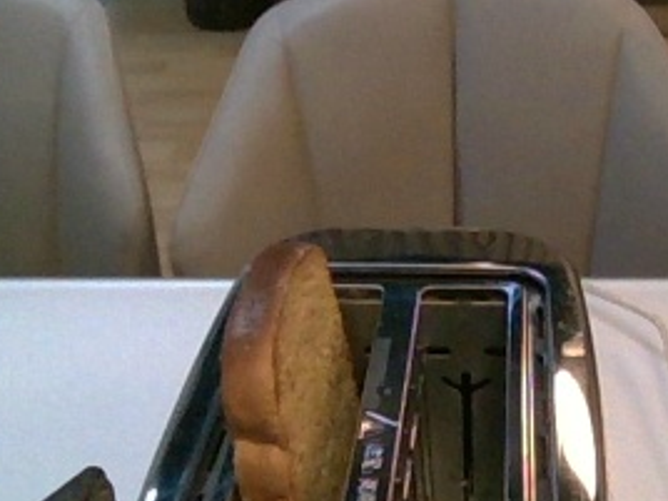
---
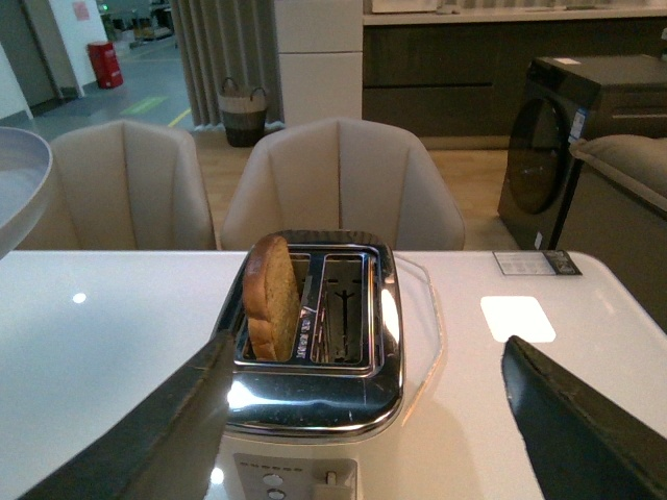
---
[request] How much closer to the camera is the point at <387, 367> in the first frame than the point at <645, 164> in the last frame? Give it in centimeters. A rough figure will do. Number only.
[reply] 86
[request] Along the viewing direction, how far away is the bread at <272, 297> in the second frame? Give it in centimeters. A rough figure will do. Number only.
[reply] 33
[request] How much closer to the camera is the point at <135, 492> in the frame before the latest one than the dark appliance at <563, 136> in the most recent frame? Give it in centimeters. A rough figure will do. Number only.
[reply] 107
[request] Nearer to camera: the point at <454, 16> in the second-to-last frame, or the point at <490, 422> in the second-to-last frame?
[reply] point at <490, 422> in the second-to-last frame
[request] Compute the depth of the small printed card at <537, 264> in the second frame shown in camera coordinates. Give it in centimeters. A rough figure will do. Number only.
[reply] 73
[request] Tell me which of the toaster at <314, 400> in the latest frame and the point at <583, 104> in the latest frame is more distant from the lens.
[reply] point at <583, 104> in the latest frame
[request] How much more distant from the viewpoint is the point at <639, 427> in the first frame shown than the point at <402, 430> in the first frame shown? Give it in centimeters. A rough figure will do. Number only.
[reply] 26
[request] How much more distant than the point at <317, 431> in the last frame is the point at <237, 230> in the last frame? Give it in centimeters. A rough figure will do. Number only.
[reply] 57
